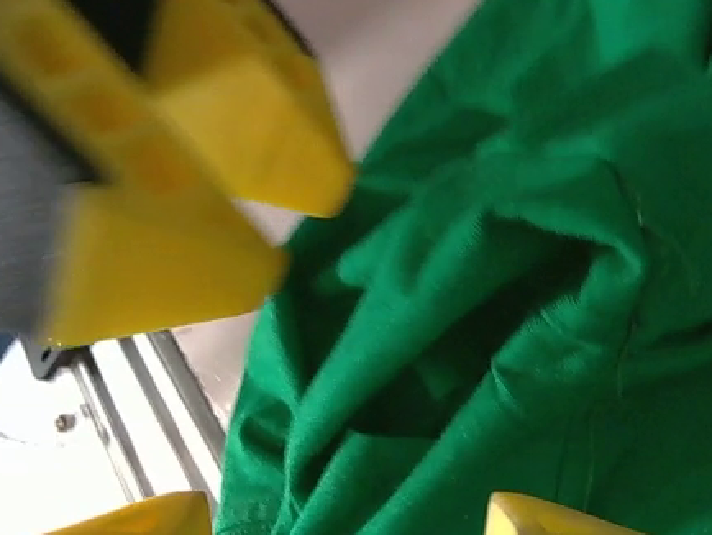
Question: What distance is the surface at <276, 148> from the camera at? (in inches) Round it. Digits only.
Answer: 6

Question: What distance is the surface at <286, 361> from the camera at? (in inches) Round it. Digits only.
Answer: 9

Question: What distance is the surface at <225, 250> from the camera at? (in inches) Round it. Digits only.
Answer: 4

Question: What distance is the surface at <238, 320> from the camera at? (in inches) Round it. Digits only.
Answer: 11

Question: What distance is the surface at <156, 478> from the camera at? (in inches) Round it. Digits only.
Answer: 12

Question: What distance is the surface at <535, 51> from the camera at? (in inches) Round it. Digits only.
Answer: 9

